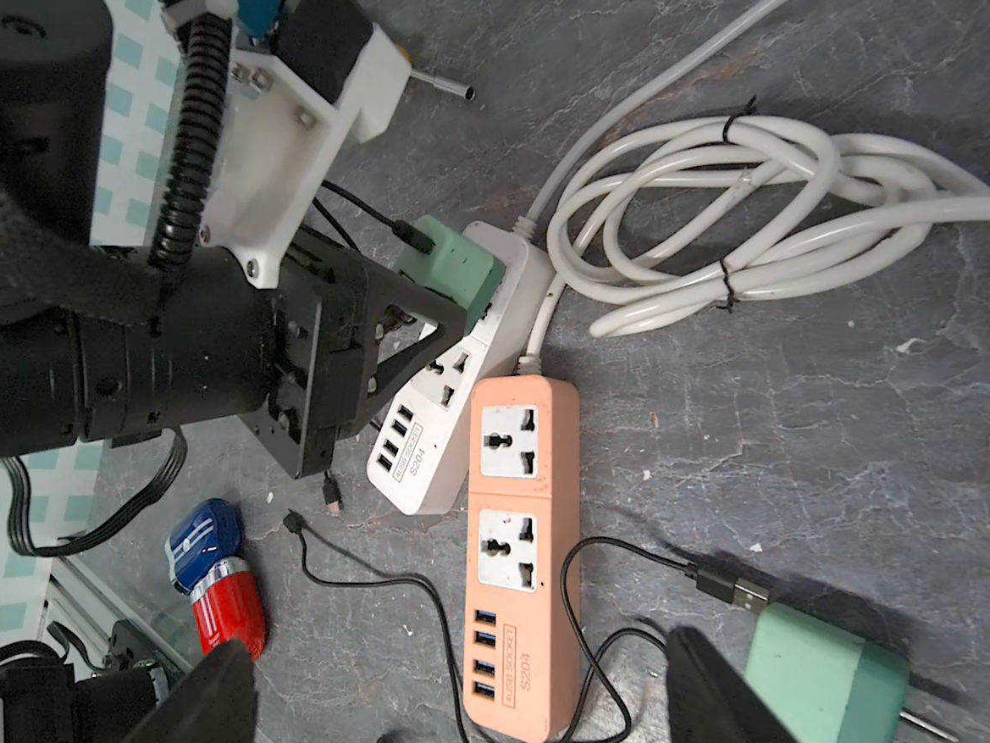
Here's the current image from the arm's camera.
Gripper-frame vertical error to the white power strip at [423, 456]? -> Go 0.099 meters down.
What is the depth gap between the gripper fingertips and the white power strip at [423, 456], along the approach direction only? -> 0.204 meters.
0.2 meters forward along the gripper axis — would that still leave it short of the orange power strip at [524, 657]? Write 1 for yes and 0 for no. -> 0
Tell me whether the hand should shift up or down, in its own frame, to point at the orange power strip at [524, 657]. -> You'd move down.
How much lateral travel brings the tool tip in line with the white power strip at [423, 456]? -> Close to 0.019 meters to the left.
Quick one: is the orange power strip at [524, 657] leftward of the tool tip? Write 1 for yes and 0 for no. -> 0
